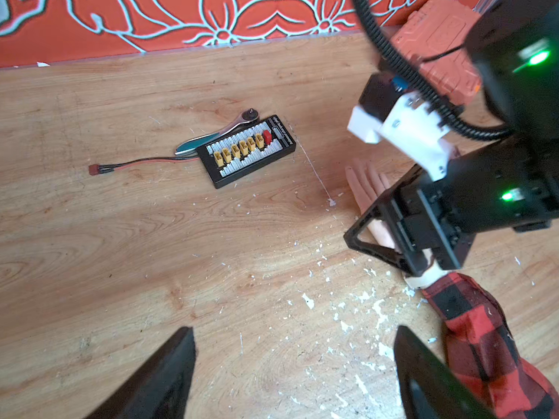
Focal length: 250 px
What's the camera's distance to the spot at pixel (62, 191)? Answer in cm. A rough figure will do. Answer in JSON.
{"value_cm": 37}
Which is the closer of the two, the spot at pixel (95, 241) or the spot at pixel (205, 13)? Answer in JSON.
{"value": "spot at pixel (95, 241)"}
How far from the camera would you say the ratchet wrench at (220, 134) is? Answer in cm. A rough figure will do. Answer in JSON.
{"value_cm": 41}
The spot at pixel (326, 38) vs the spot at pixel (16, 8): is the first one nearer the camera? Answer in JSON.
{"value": false}
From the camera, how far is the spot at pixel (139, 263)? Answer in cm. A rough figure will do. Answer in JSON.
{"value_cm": 34}
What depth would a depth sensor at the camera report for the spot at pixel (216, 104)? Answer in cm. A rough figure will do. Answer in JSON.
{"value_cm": 44}
